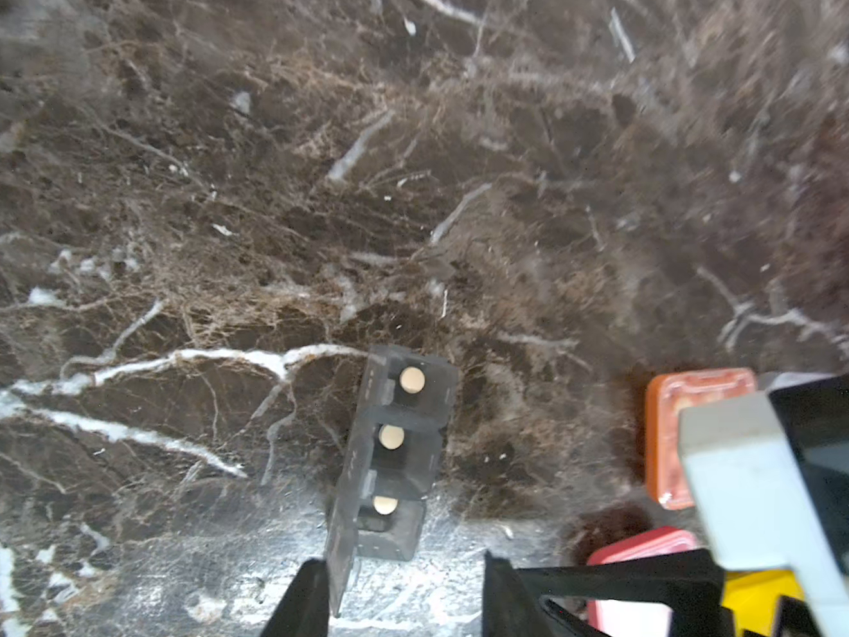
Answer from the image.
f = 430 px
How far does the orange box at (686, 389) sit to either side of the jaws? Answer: Right: 6.0 inches.
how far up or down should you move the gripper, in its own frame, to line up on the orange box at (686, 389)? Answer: Down: 1.5 inches.
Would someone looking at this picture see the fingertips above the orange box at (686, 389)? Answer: No.
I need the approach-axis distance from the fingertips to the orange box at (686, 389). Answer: 5.3 inches.
